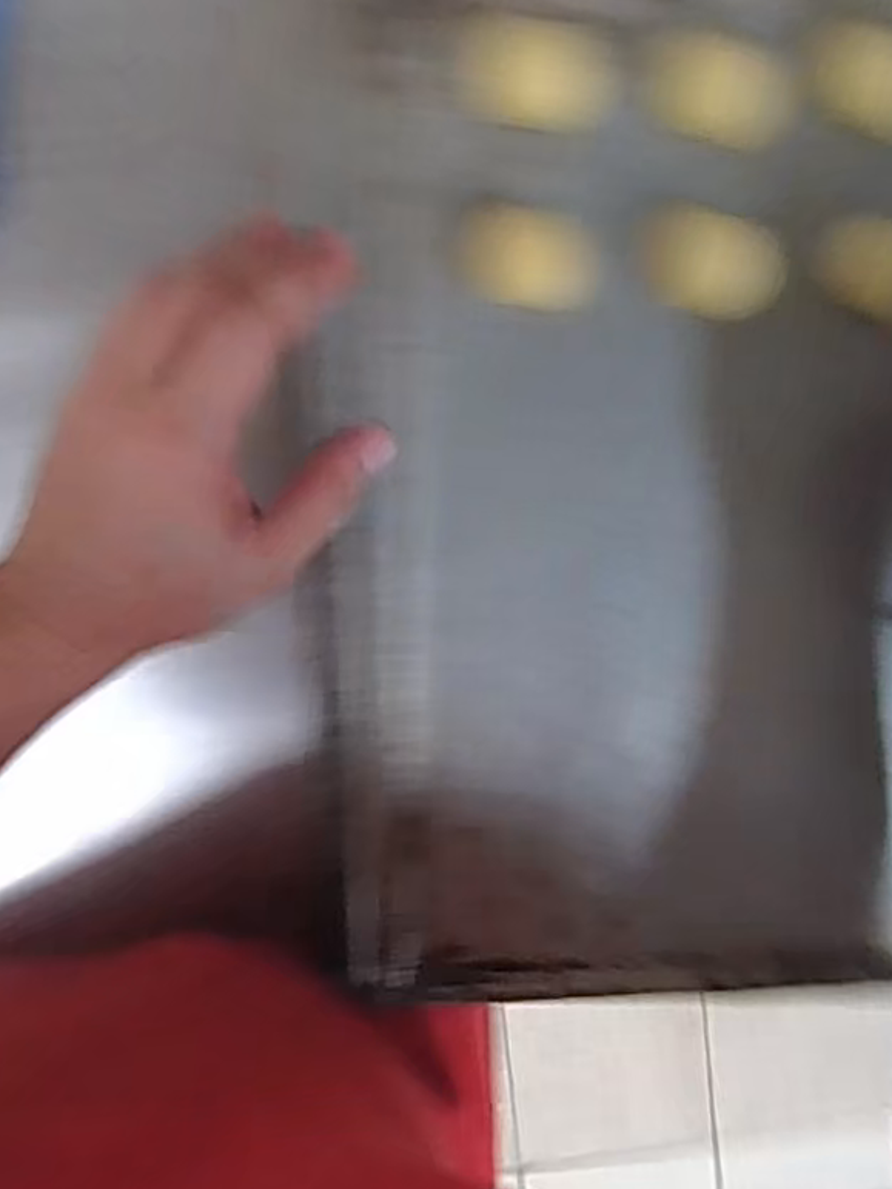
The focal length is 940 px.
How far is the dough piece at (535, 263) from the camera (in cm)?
38.1
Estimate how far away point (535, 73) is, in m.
0.367
